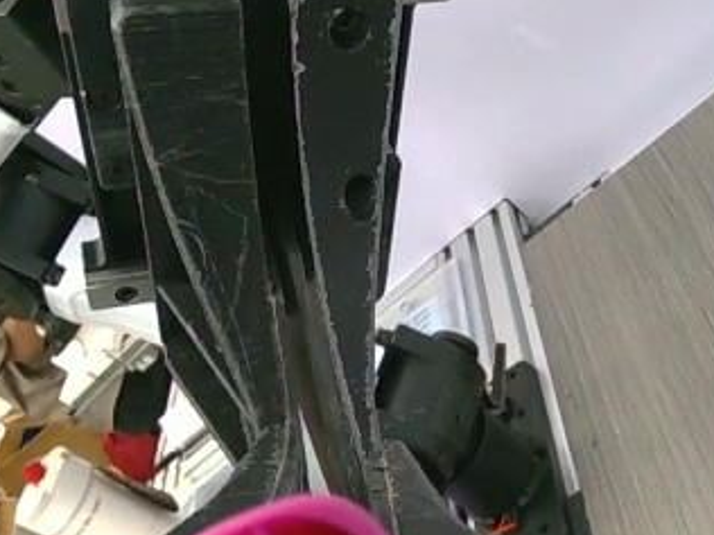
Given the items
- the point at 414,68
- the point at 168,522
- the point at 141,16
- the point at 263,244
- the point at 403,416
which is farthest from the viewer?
the point at 168,522

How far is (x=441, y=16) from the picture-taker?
0.717 metres

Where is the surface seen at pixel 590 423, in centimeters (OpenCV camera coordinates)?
(15.4, 10.3, 57.7)

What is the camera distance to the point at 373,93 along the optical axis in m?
0.173

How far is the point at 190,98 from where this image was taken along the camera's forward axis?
0.165 meters

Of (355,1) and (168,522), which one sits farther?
(168,522)

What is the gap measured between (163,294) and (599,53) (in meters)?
0.605

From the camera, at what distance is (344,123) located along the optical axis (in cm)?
17.3

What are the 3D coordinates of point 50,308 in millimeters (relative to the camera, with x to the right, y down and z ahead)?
(-171, 23, 491)

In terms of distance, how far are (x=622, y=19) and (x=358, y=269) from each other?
60.4cm

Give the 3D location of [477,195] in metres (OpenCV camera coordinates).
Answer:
(0.111, -0.065, 0.820)

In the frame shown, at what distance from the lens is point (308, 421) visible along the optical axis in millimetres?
176

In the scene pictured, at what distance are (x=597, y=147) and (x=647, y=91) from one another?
6.3 centimetres

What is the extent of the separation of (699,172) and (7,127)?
47.6 centimetres

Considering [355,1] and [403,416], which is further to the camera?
[403,416]

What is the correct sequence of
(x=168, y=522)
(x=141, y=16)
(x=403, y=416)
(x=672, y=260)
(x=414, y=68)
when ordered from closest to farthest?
(x=141, y=16) < (x=403, y=416) < (x=672, y=260) < (x=414, y=68) < (x=168, y=522)

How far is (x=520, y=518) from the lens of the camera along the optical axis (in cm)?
56.0

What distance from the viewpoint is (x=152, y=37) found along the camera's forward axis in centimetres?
15.8

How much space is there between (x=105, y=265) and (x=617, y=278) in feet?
1.601

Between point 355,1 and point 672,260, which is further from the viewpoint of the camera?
point 672,260

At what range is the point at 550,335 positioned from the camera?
0.662 meters

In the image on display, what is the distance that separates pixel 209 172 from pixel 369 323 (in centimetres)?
4.4

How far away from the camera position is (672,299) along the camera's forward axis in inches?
23.08
